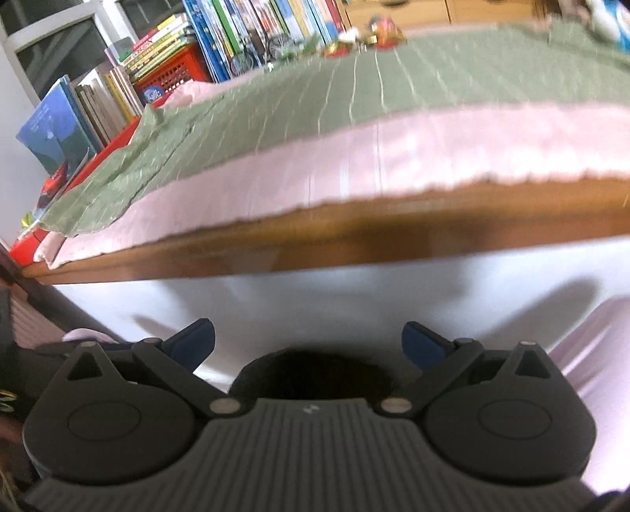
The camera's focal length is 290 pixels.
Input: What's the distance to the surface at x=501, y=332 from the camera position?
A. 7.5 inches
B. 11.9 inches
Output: B
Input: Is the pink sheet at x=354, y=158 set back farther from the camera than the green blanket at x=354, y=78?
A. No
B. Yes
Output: A
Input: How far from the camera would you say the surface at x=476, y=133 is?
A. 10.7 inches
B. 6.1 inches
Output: B
